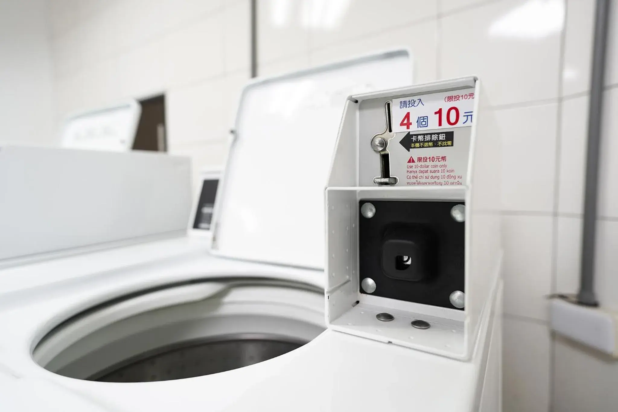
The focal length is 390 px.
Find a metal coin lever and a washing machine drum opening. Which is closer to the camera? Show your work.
Metal coin lever: at (383, 150), depth ≈ 32.8 cm
Washing machine drum opening: at (184, 333), depth ≈ 53.2 cm
Compare the depths: 32.8 < 53.2
Closer to the camera: metal coin lever
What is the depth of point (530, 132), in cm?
55.0
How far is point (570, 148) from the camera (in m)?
0.524
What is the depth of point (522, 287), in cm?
56.9
